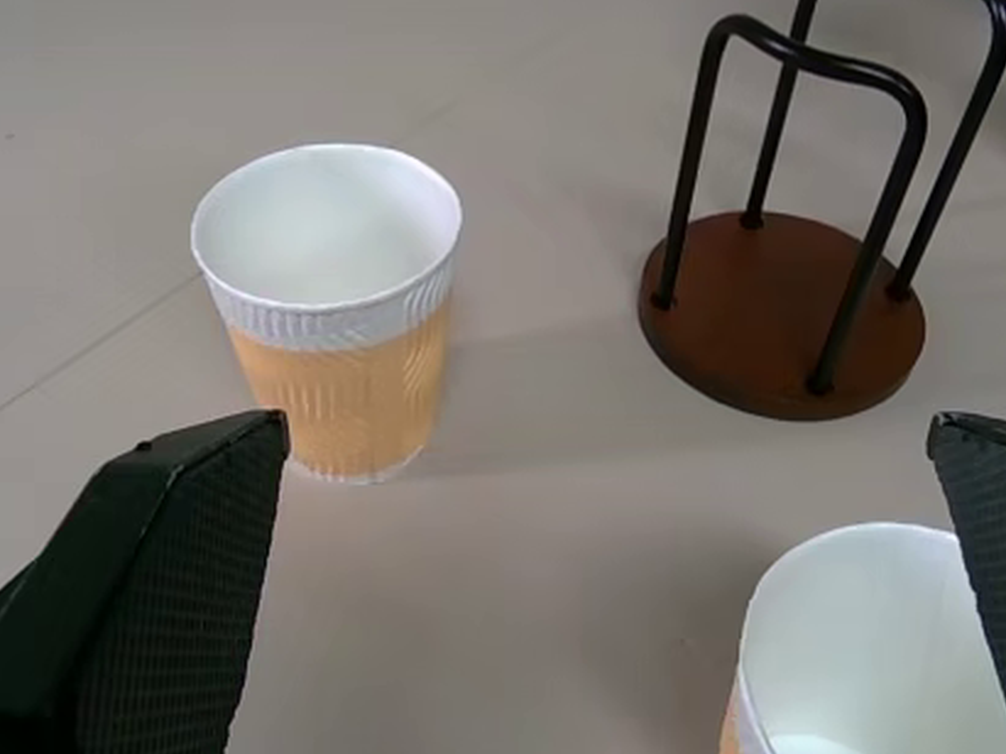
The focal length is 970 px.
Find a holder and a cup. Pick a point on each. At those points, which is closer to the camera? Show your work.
Holder: at (762, 339), depth ~ 34.1 cm
Cup: at (321, 243), depth ~ 29.2 cm
Compare the depths: 29.2 < 34.1
Closer: cup
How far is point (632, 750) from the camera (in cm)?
25.7
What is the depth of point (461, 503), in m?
0.313
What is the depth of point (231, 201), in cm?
27.1
